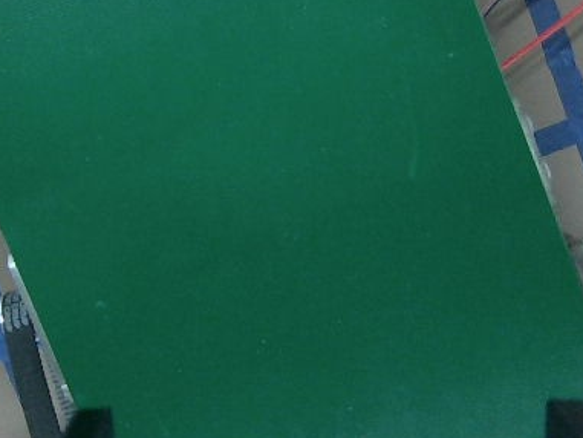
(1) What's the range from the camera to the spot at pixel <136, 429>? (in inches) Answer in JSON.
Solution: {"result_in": 8.4}
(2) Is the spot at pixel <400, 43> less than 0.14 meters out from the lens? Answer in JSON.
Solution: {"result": false}
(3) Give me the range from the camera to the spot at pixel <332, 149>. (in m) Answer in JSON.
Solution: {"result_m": 0.198}
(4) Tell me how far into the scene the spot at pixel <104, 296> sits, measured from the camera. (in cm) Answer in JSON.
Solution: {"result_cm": 20.7}
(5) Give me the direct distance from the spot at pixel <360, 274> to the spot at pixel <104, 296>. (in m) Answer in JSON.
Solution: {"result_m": 0.074}
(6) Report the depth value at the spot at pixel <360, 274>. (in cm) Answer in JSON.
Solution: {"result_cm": 20.4}
